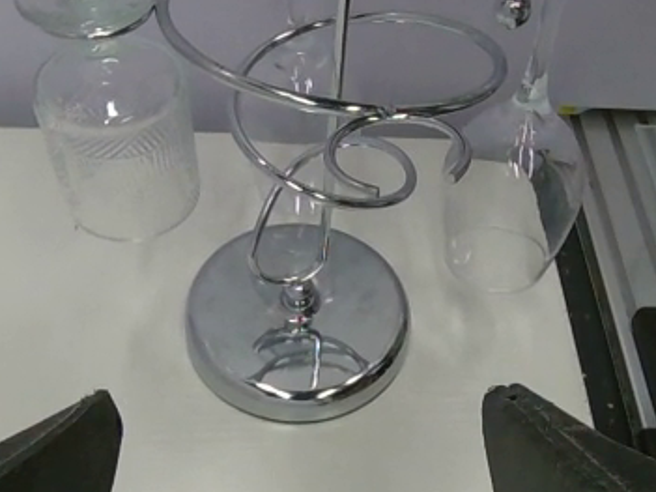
The distance between the camera and the spot at (129,25) comes out to 289 millimeters.
The spot at (103,287) and the spot at (99,193) differ in depth, and the closer of them is the spot at (99,193).
Of the pair the spot at (438,474) and the spot at (593,17), the one farther out is the spot at (593,17).
